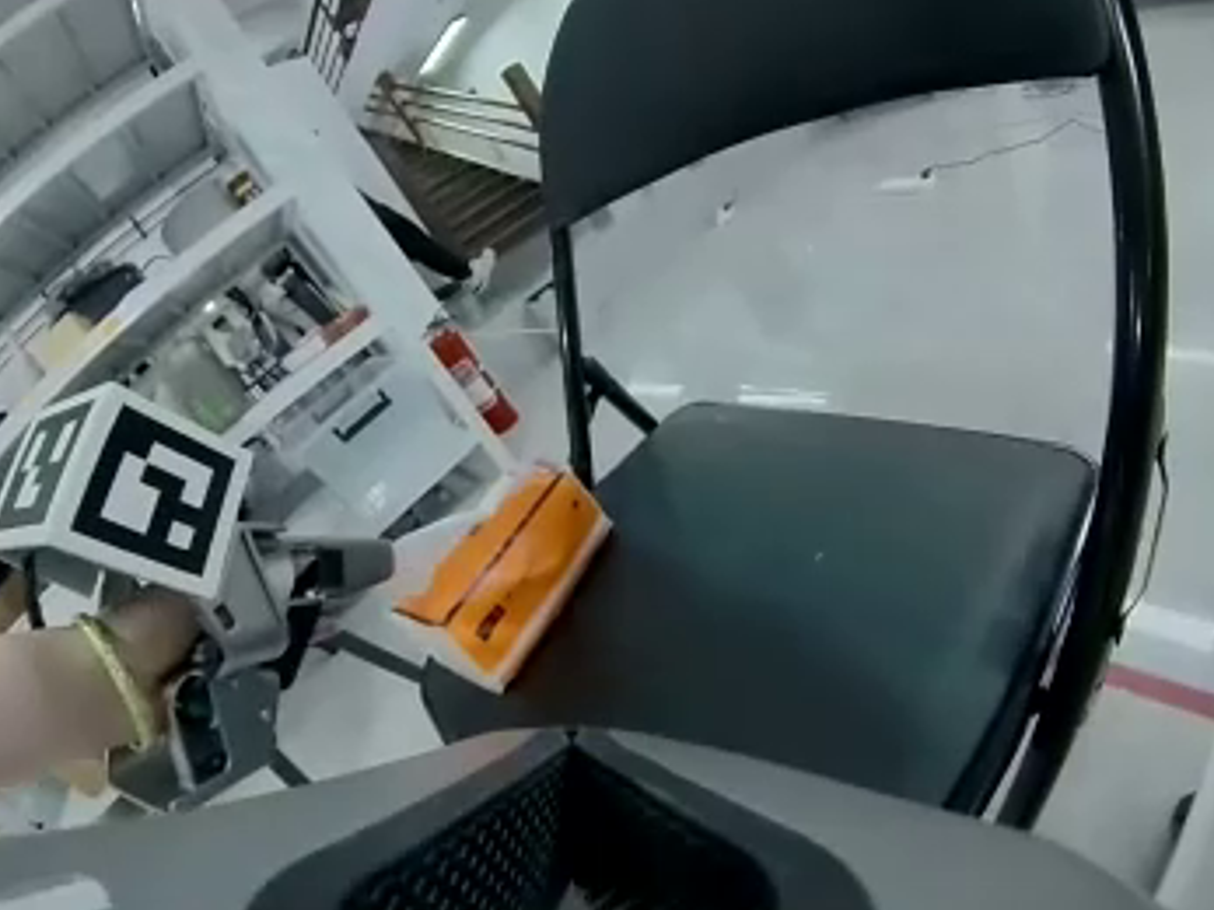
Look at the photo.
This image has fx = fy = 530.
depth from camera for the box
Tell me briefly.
Roughly 357 millimetres.
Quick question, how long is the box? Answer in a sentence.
I'd put the box at 152 millimetres.
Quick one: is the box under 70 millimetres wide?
No.
